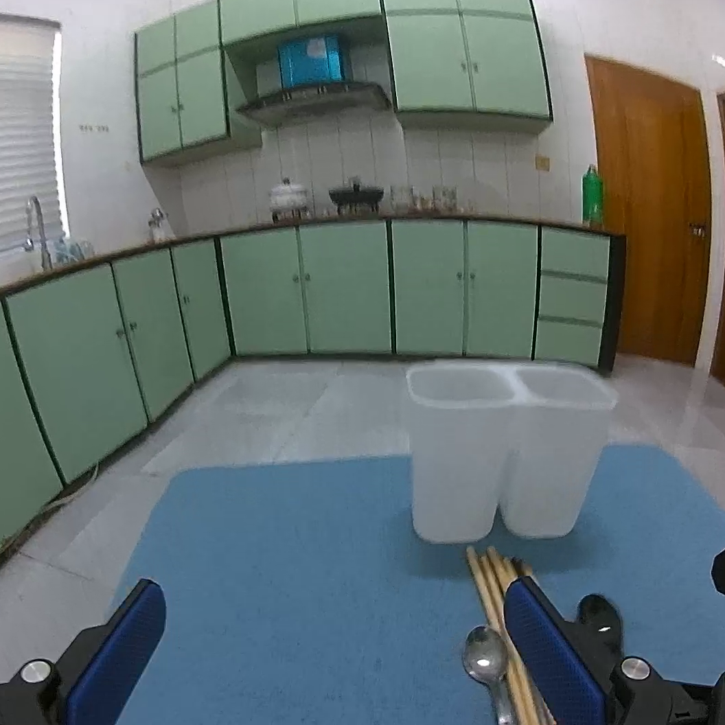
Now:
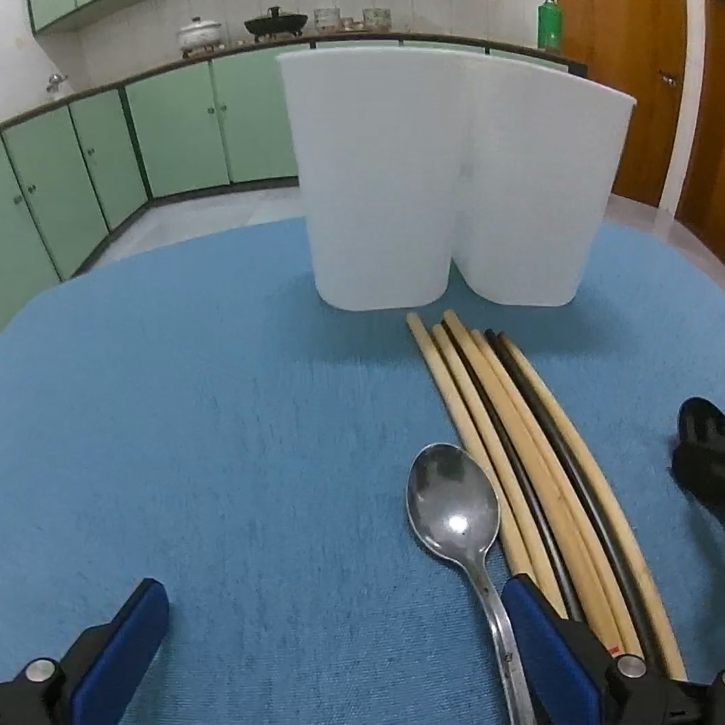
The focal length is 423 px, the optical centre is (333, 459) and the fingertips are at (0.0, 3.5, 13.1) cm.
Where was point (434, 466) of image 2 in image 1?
[475, 635]
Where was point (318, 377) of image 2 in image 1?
[411, 585]
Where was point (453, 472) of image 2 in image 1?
[485, 638]
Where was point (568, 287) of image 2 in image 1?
[569, 522]
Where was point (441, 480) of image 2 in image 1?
[478, 642]
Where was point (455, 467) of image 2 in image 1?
[487, 635]
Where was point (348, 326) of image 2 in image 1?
[431, 554]
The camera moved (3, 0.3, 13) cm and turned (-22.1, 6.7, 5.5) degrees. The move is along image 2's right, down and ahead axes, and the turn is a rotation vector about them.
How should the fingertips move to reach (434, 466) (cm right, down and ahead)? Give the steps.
Same point in image 1: (475, 635)
Lens distortion: too large to triangulate
Depth ≈ 12.5 cm
Right of the camera = (x - centre x) · depth / focal length = (434 - 333) · 12.5 / 423 = 3.0 cm
Down from the camera = (y - centre y) · depth / focal length = (466 - 459) · 12.5 / 423 = 0.2 cm
Offset = (right, down, depth) - fingertips = (3.0, 0.2, 12.5) - (0.0, 3.5, 13.1) = (3.0, -3.3, -0.6) cm
Between the fingers? no
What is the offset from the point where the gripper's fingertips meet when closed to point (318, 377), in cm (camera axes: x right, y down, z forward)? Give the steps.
Same point in image 1: (411, 585)
Lens distortion: too large to triangulate
Depth ≈ 16.0 cm
Right of the camera = (x - centre x) · depth / focal length = (318 - 333) · 16.0 / 423 = -0.6 cm
Down from the camera = (y - centre y) · depth / focal length = (377 - 459) · 16.0 / 423 = -3.1 cm
Offset = (right, down, depth) - fingertips = (-0.6, -3.1, 16.0) - (0.0, 3.5, 13.1) = (-0.6, -6.6, 2.9) cm
Between the fingers? no
